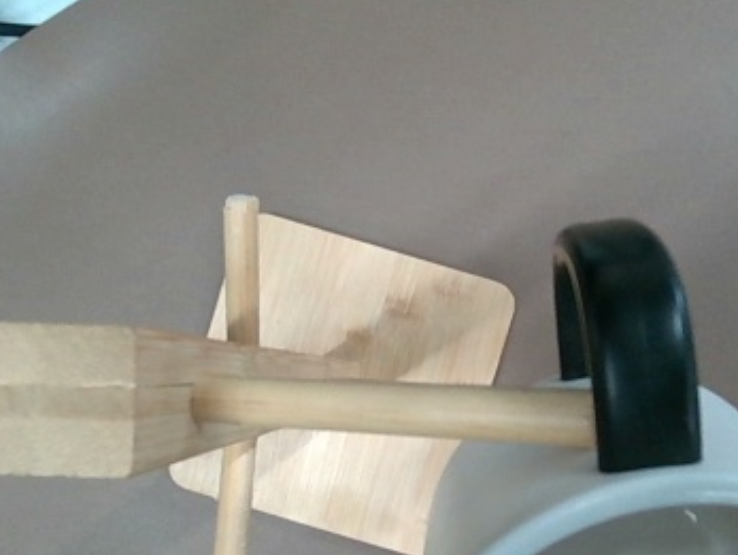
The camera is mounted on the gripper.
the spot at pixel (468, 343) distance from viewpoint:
46 cm
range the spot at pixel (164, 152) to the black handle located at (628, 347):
42 cm
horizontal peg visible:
yes
